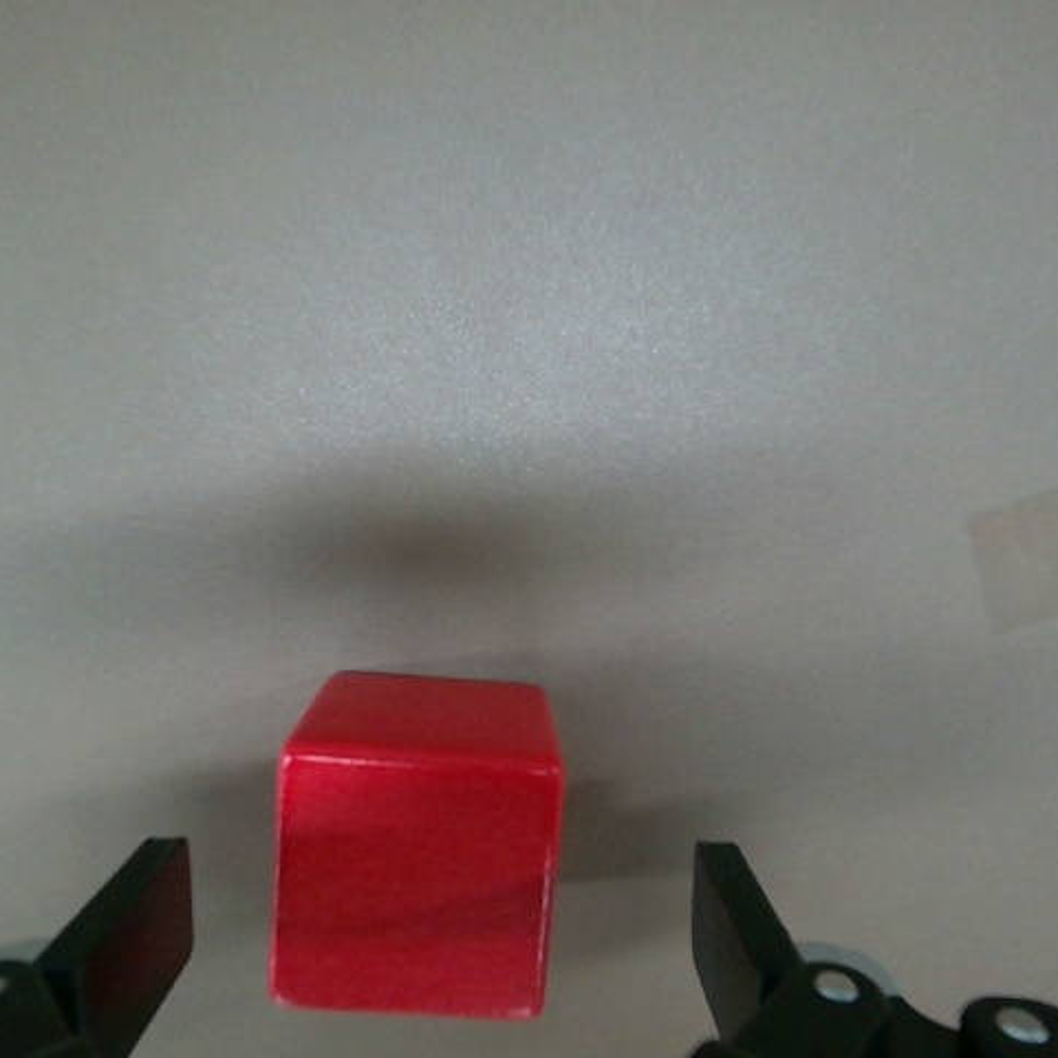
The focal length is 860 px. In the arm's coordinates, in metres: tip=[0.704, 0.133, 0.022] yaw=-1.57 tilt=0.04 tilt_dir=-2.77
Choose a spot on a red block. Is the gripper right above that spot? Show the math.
Red block: at (419, 845)
Going straight down, the gripper lands at: (444, 861)
Error right in the image ~ -0.004 m
Error up in the image ~ 0.010 m
Image right, in the arm's axes = (cos(yaw), sin(yaw)) = (cos(-1.57), sin(-1.57)) = (0.001, -1.000)
Image up, in the arm's axes = (-sin(yaw), cos(yaw)) = (1.000, 0.001)
Move = error right * image right + error up * image up = -0.004 * (0.001, -1.000) + 0.010 * (1.000, 0.001) = (0.010, 0.004) m
Target = tip + move = (0.704, 0.133) + (0.010, 0.004) = (0.714, 0.137) m
Length of the move = sqrt(0.010**2 + 0.004**2) = 0.011 m
Lined up (within 0.02 m)? 0.011 < 0.02, so yes
